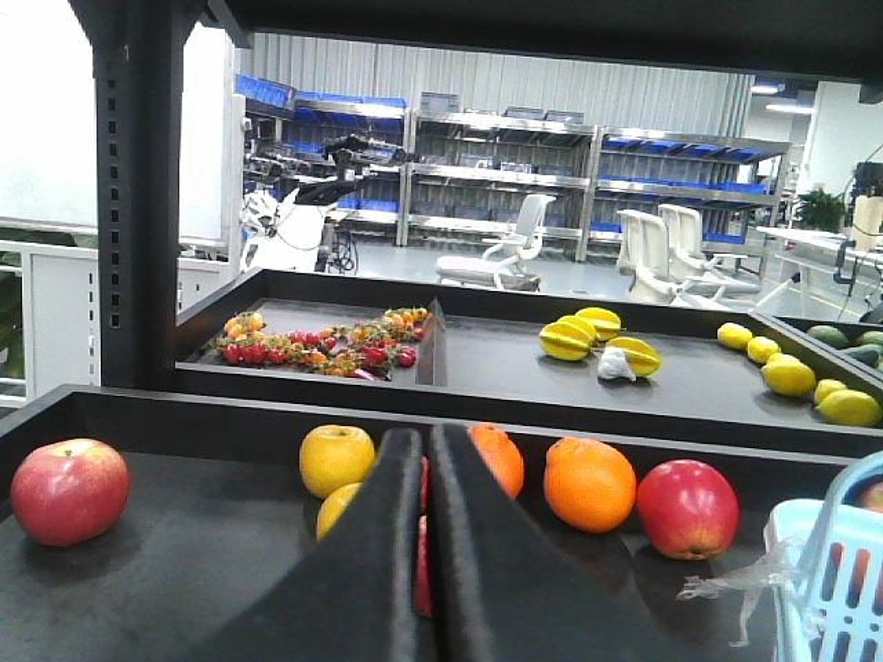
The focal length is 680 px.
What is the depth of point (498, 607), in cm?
6.7
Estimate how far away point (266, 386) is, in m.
0.877
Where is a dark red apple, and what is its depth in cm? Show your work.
Location: (69, 493)
Edges: (55, 443), (87, 538)
Apparent size = sqrt((87 - 55)^2 + (538 - 443)^2) = 100 px
Real size ≈ 8.6 cm
Distance = focal length * real size / apparent size = 680 * 8.6 / 100 = 58.5 cm
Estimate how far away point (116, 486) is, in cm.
60.6
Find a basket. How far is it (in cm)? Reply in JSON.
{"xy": [835, 592], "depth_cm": 46.3}
